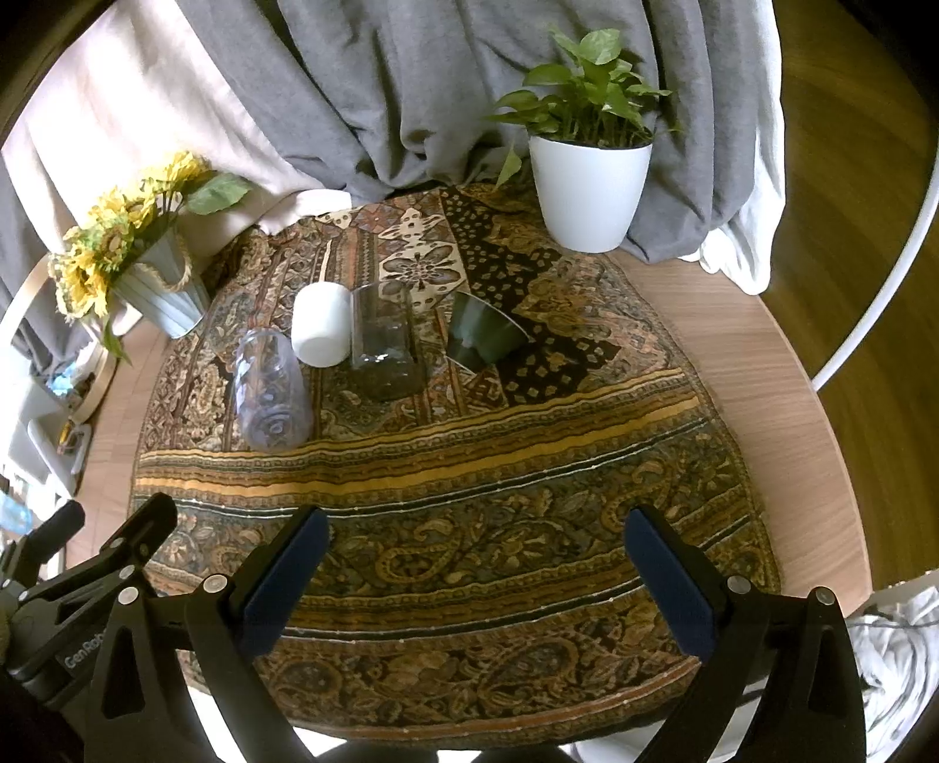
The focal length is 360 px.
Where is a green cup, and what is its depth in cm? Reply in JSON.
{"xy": [484, 335], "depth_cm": 28.9}
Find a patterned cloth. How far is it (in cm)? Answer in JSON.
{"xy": [477, 605], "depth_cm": 22.3}
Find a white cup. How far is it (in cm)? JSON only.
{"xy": [321, 335], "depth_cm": 30.9}
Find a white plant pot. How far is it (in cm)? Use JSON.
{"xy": [588, 189], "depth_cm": 32.2}
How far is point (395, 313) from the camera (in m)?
0.29
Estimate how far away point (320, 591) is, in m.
0.23
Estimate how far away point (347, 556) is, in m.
0.25
